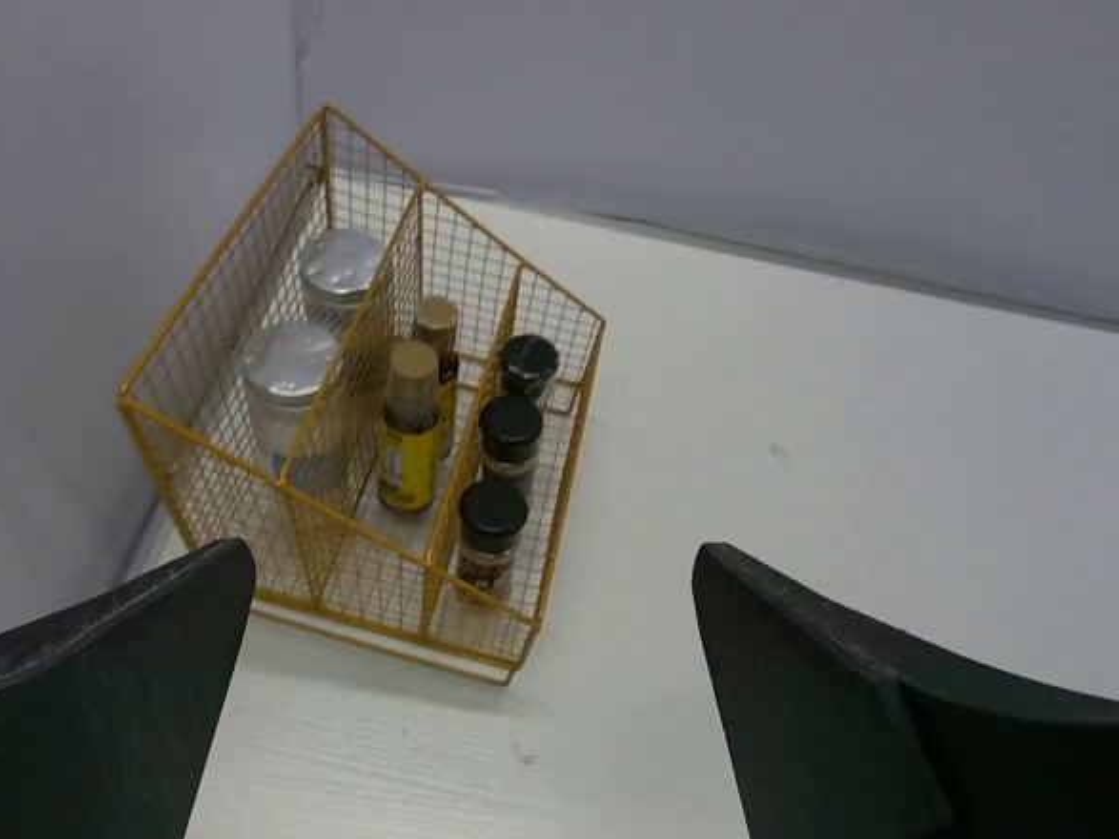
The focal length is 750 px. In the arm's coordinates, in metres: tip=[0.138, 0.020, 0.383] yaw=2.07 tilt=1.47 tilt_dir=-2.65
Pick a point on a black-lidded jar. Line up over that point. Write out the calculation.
Black-lidded jar: at (494, 510)
Where the gripper would land: (421, 829)
Error right in the picture ≈ 0.029 m
Error up in the picture ≈ 0.152 m
Picture right, in the arm's axes = (cos(yaw), sin(yaw)) = (cos(2.07), sin(2.07)) = (-0.479, 0.878)
Picture up, in the arm's axes = (-sin(yaw), cos(yaw)) = (-0.878, -0.479)
Move = error right * picture right + error up * picture up = 0.029 * (-0.479, 0.878) + 0.152 * (-0.878, -0.479) = (-0.147, -0.047) m
Target = tip + move = (0.138, 0.020) + (-0.147, -0.047) = (-0.009, -0.027) m
Length of the move = sqrt((-0.147)^2 + (-0.047)^2) = 0.154 m
Lined up to begin with (within 0.02 m)? 0.154 >= 0.02, so no
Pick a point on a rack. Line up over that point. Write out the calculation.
Rack: at (359, 572)
Where the gripper would land: (421, 829)
Error right in the picture ≈ -0.057 m
Error up in the picture ≈ 0.172 m
Picture right, in the arm's axes = (cos(yaw), sin(yaw)) = (cos(2.07), sin(2.07)) = (-0.479, 0.878)
Picture up, in the arm's axes = (-sin(yaw), cos(yaw)) = (-0.878, -0.479)
Move = error right * picture right + error up * picture up = -0.057 * (-0.479, 0.878) + 0.172 * (-0.878, -0.479) = (-0.124, -0.132) m
Target = tip + move = (0.138, 0.020) + (-0.124, -0.132) = (0.014, -0.112) m
Length of the move = sqrt((-0.124)^2 + (-0.132)^2) = 0.181 m
Lined up to begin with (within 0.02 m)? 0.181 >= 0.02, so no
